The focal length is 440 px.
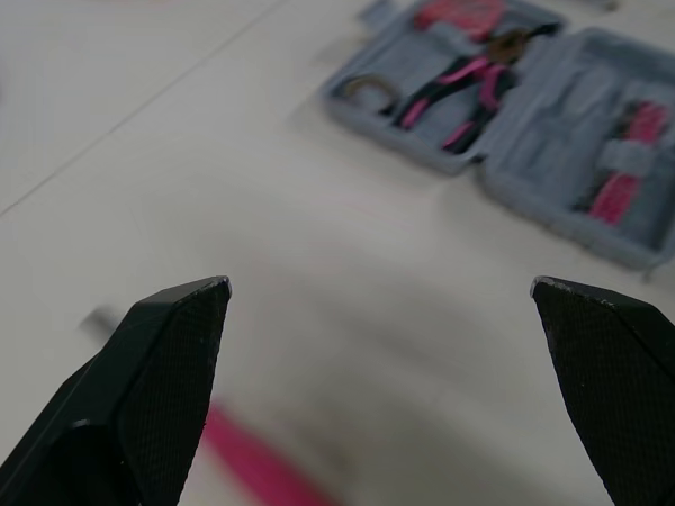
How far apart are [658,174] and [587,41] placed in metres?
0.134

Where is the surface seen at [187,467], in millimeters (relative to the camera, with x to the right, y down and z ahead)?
(-26, 37, 76)

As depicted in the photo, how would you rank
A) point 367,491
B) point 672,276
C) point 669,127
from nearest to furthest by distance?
point 367,491
point 672,276
point 669,127

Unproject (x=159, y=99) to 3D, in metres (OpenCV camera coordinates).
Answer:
(-0.136, -0.117, 0.339)

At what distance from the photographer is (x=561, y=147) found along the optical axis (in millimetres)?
293

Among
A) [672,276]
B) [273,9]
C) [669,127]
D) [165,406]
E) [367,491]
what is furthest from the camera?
[273,9]

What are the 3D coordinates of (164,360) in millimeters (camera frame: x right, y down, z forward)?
(-27, 16, 68)

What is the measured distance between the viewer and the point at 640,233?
0.853 feet

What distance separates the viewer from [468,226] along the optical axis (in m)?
0.269

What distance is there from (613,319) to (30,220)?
32.1cm

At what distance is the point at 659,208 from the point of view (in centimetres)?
26.8

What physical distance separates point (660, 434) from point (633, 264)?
8.83 inches

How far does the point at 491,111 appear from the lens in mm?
305

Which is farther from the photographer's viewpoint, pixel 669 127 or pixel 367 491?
pixel 669 127

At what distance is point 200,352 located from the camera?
84mm

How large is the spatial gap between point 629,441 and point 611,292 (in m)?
0.028

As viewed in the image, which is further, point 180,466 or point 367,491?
point 367,491

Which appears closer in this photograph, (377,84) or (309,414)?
(309,414)

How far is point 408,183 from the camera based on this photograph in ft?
0.940

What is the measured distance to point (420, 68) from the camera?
335 mm

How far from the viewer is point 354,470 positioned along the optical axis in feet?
0.658

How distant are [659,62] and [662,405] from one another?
0.375 meters
